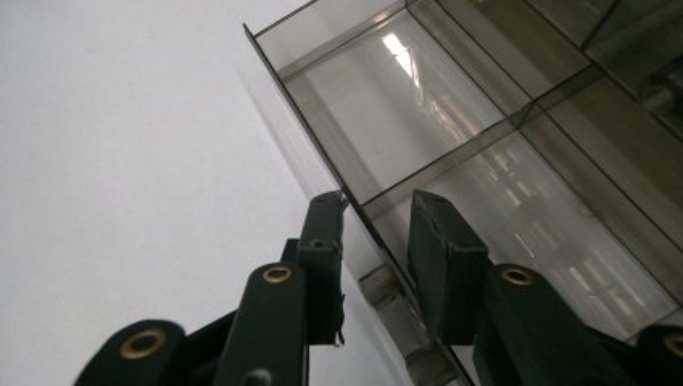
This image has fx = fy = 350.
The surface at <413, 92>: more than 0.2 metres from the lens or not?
No.
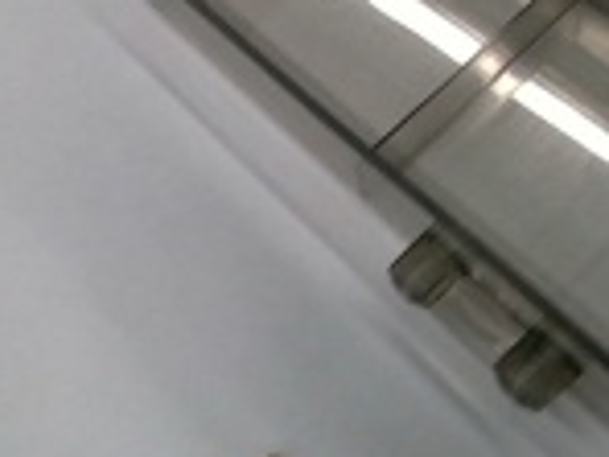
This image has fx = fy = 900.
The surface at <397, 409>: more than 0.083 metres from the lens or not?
Yes.
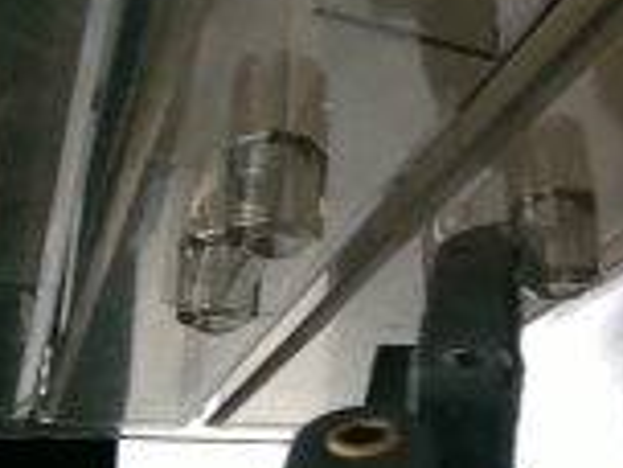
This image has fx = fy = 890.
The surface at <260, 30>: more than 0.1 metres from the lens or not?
No.
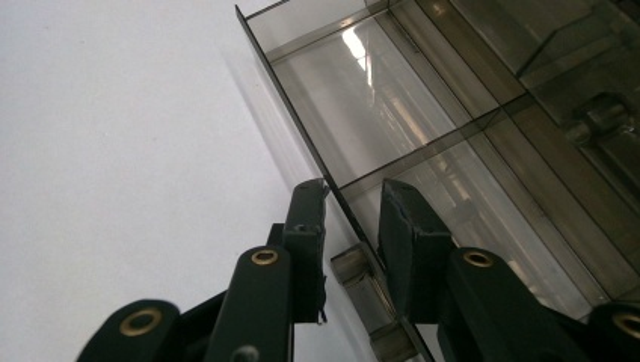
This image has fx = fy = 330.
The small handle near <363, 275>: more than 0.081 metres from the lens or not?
Yes.
